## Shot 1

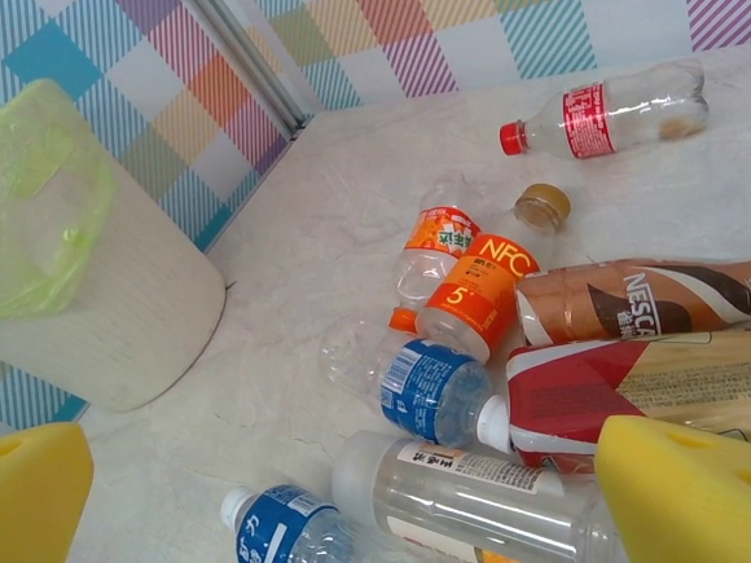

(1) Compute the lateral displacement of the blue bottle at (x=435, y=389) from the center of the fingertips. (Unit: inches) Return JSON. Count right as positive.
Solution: {"right_in": 2.4}
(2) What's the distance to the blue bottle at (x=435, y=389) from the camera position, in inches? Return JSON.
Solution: {"value_in": 12.4}
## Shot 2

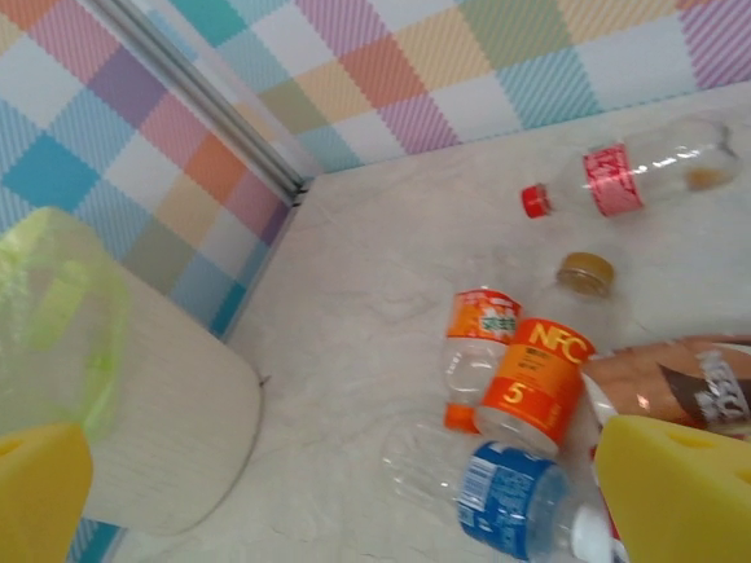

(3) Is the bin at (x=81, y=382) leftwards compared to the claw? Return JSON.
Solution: {"value": true}
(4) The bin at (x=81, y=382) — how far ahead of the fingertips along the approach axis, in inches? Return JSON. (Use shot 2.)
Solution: {"value_in": 10.0}
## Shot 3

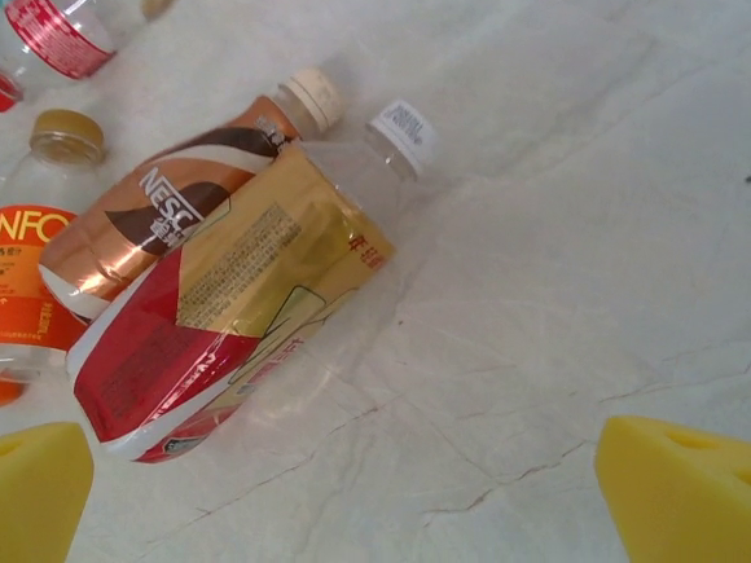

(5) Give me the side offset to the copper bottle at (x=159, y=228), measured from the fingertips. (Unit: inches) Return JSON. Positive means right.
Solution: {"right_in": -3.2}
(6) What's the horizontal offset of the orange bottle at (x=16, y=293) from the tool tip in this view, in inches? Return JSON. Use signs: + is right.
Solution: {"right_in": -6.3}
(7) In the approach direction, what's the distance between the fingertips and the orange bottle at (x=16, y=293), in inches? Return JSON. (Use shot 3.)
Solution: {"value_in": 5.9}
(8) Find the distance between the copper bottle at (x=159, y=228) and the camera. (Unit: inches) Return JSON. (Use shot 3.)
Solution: {"value_in": 9.1}
